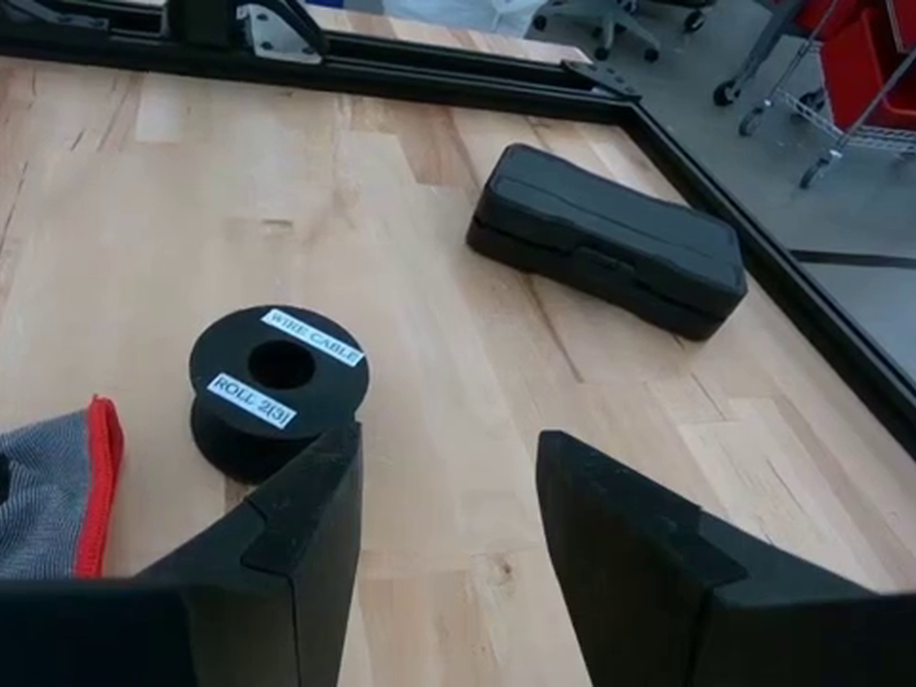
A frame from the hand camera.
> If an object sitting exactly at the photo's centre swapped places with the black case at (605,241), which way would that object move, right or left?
right
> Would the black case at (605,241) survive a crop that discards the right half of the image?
no
